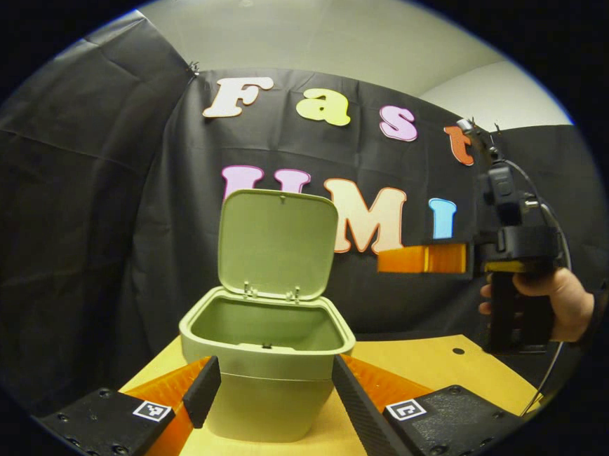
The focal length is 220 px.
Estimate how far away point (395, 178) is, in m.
0.714
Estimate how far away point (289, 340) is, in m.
0.377
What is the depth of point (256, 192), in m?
0.321
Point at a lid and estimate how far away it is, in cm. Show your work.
Pixel: (279, 223)
Edge pixels: (219, 237), (333, 251)
Apparent size = sqrt((333 - 219)^2 + (251 - 237)^2) = 115 px
True size: about 18.1 cm
Distance from the camera = focal length * true size / apparent size = 220 * 18.1 / 115 = 34.6 cm
